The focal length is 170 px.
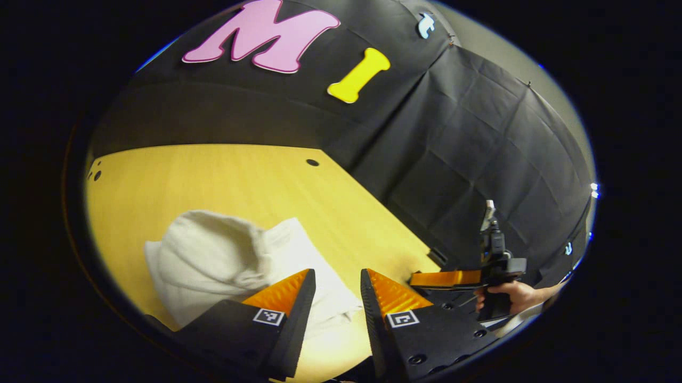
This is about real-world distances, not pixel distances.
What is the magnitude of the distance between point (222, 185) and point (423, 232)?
1.01 m

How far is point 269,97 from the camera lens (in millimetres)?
391

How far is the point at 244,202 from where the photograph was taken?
1.133 ft

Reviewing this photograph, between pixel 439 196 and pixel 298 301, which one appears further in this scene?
pixel 439 196

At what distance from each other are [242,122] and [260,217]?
1.110 feet

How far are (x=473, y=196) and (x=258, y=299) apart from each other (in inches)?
43.93

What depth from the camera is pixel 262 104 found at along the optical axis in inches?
15.72

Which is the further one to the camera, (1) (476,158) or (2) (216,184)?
(1) (476,158)

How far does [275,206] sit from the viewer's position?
0.39 m

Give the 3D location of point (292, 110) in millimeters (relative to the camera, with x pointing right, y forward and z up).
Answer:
(-164, 486, 317)

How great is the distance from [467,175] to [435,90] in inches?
22.11

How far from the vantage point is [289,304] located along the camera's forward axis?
0.265ft

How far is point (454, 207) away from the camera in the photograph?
870 millimetres

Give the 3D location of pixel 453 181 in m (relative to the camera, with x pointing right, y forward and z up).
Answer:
(0.625, 0.809, 0.089)

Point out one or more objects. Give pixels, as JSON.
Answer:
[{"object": "wooden table", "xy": [224, 170]}, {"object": "white trousers", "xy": [224, 261]}]

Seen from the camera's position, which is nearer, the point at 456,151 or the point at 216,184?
the point at 216,184

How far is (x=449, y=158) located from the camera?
687mm

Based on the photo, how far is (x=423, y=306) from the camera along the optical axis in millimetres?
71
